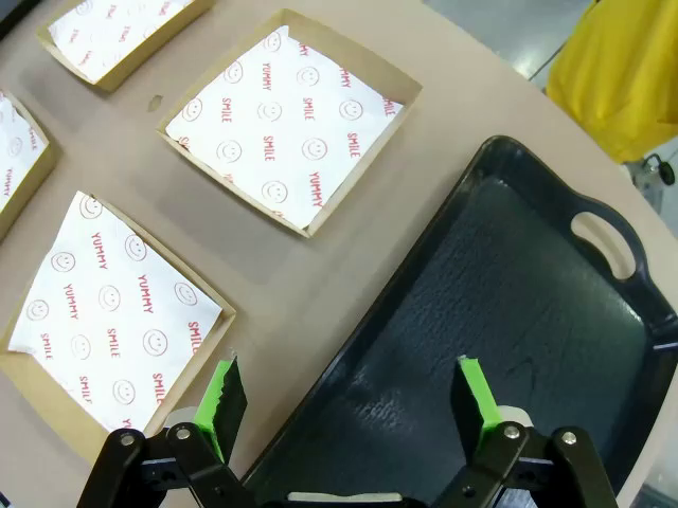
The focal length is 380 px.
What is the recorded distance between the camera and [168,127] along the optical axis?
23.4 centimetres

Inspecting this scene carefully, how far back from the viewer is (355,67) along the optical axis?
10.88 inches

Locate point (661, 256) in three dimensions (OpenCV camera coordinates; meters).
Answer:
(0.347, -0.006, 0.310)

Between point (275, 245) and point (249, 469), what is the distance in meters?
0.15

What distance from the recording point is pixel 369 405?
0.24 metres

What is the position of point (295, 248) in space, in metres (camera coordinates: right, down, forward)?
(-0.031, -0.010, 0.260)

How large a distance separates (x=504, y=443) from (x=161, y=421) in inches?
8.90

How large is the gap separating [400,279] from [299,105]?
150mm

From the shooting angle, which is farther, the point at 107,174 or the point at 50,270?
the point at 107,174

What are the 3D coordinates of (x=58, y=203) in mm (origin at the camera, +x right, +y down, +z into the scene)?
(-219, -46, 241)

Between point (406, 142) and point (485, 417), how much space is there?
0.763ft

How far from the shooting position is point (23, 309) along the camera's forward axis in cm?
20.0

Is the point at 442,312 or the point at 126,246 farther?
the point at 442,312

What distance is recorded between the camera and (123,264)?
0.23 meters

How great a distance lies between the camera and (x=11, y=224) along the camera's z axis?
22.9 cm

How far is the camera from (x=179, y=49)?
10.80 inches

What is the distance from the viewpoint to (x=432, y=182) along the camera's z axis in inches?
11.12

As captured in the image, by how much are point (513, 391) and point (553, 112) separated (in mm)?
263

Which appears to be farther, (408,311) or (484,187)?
(484,187)

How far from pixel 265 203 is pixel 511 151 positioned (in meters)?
0.19

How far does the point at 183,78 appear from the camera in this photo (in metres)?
0.27
